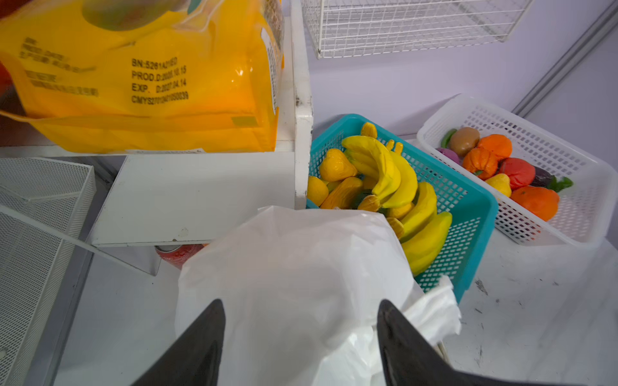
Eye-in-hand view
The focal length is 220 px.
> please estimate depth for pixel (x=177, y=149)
128 millimetres.
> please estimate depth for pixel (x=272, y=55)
127 millimetres.
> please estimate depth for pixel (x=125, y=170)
350 millimetres.
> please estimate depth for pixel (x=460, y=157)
564 millimetres.
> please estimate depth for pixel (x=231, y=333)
142 millimetres.
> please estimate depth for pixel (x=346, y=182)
470 millimetres.
